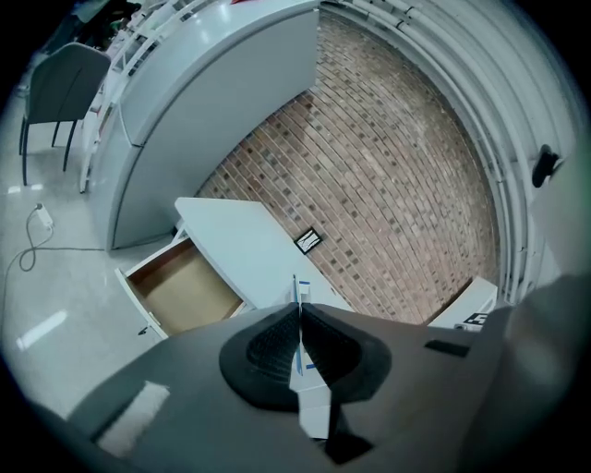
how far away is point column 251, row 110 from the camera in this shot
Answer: about 553 millimeters
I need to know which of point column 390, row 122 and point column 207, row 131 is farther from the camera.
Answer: point column 390, row 122
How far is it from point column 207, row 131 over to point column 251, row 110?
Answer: about 250 millimeters
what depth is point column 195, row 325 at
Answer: about 342 millimeters
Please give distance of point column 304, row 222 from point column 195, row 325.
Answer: about 740 millimeters
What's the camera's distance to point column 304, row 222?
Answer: about 864 millimeters
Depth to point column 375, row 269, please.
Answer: about 889 millimeters
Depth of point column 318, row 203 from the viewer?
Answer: about 834 millimeters
